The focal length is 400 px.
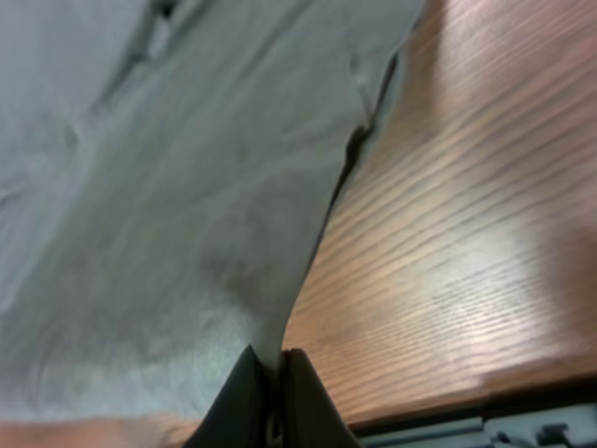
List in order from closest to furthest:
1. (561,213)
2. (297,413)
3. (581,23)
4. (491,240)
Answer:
(297,413) → (581,23) → (561,213) → (491,240)

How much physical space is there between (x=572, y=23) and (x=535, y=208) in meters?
0.103

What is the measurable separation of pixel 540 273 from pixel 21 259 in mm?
499

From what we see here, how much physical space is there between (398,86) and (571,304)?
0.597ft

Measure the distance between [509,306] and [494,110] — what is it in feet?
0.447

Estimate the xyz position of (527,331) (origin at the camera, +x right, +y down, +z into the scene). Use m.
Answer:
(0.160, 0.075, 0.292)

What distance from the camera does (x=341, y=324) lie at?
13.50 inches

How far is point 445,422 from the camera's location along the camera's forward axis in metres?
0.331

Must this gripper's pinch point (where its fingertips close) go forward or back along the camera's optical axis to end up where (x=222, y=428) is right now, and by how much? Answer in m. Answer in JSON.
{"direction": "back", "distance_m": 0.037}

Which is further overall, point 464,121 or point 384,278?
point 384,278

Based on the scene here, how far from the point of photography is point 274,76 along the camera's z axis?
0.273 meters

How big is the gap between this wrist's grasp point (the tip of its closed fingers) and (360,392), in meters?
0.302

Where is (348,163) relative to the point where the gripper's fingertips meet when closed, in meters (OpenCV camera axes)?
(0.041, -0.077, 0.190)

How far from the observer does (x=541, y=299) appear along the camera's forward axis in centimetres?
28.0

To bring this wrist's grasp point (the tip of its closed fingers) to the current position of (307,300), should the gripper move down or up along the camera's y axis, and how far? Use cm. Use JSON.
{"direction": "down", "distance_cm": 3.0}

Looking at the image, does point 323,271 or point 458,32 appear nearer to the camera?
point 458,32

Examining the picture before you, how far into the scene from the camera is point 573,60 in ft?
0.729

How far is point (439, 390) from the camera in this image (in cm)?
33.7

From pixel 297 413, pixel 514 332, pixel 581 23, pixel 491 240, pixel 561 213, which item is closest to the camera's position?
pixel 297 413

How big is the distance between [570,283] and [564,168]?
77mm

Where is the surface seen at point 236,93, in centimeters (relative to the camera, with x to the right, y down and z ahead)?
(-4.4, -9.3, 28.5)

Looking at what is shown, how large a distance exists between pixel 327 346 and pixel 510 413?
143 millimetres

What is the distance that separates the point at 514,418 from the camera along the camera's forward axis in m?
0.298

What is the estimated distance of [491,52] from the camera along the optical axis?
9.15 inches

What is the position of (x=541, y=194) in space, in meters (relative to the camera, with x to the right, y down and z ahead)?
(0.147, -0.018, 0.254)

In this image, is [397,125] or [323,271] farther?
[323,271]

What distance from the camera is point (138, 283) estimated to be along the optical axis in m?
0.360
